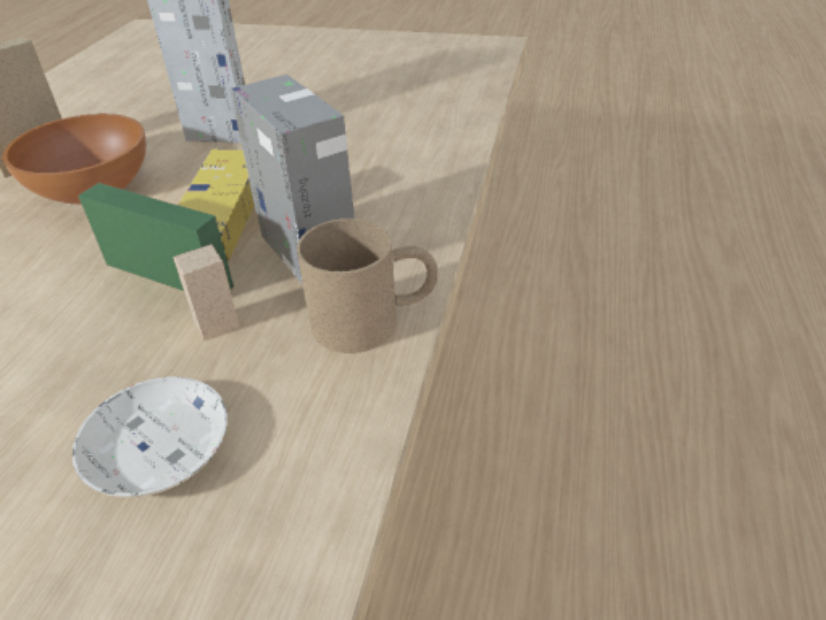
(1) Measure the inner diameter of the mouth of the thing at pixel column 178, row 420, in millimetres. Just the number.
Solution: 108
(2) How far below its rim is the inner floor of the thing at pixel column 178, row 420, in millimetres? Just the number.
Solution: 14
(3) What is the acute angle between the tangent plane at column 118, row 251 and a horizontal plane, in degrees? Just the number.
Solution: 90
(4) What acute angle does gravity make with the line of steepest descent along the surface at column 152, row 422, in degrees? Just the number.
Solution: 90
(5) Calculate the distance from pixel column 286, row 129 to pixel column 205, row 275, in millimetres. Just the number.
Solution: 139
